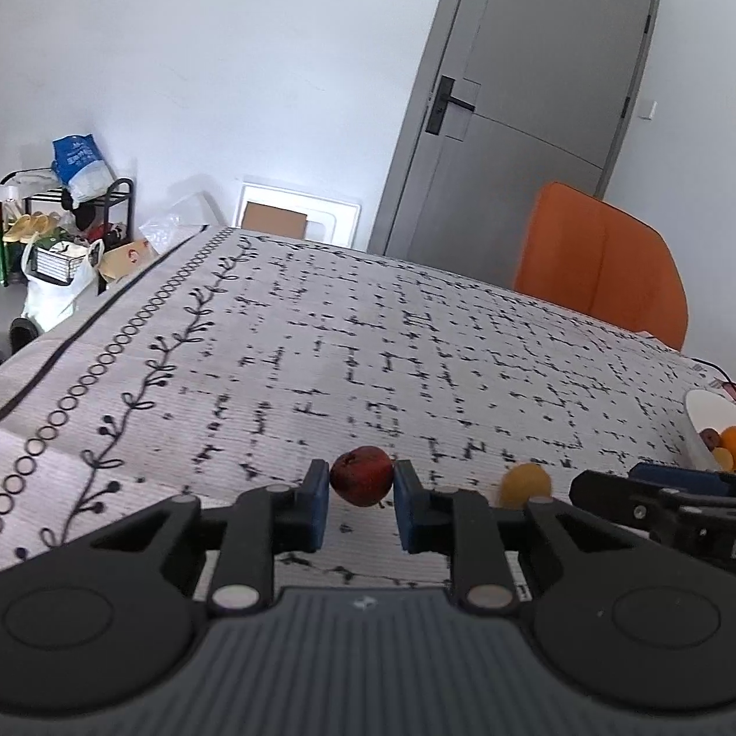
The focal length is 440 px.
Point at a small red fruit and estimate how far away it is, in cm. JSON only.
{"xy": [361, 476], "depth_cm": 13.7}
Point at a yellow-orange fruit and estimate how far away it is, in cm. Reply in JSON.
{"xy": [527, 483], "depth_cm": 19.4}
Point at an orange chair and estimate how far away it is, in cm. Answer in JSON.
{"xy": [602, 271], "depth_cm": 76.6}
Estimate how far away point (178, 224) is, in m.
1.371
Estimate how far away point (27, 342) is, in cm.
123.3
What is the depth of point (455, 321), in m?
0.371
